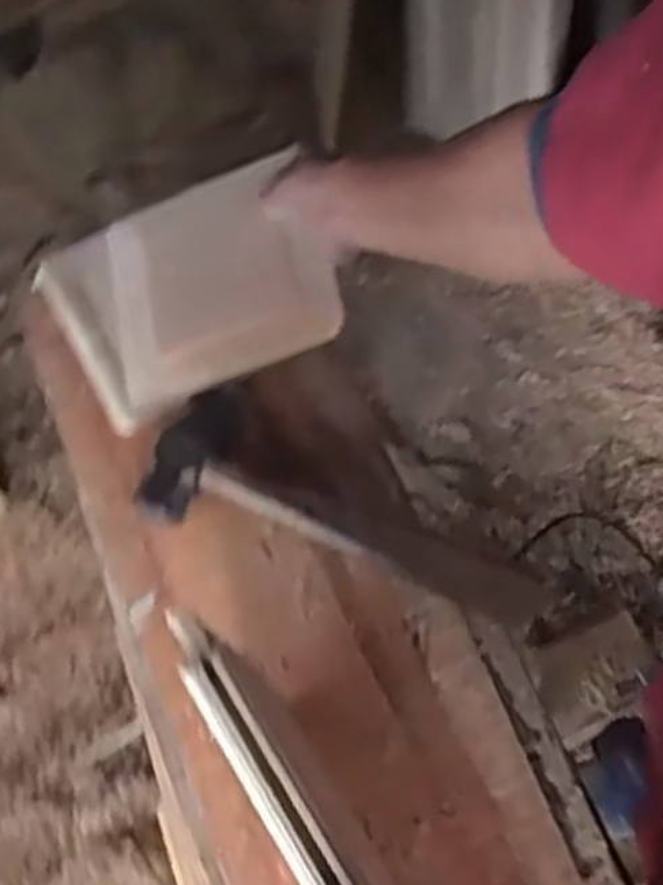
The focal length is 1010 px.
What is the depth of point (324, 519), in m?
0.70
